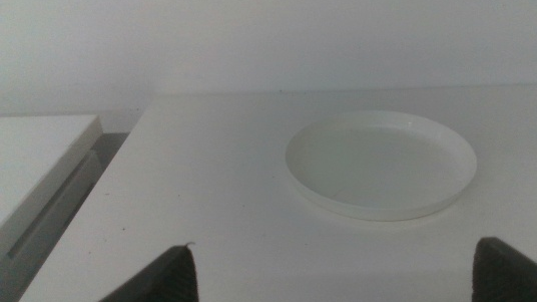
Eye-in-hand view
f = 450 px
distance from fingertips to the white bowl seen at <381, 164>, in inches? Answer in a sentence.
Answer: The white bowl seen at <381, 164> is 13.6 in away.
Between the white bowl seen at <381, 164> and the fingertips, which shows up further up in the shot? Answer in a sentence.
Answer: The white bowl seen at <381, 164> is further up in the shot.
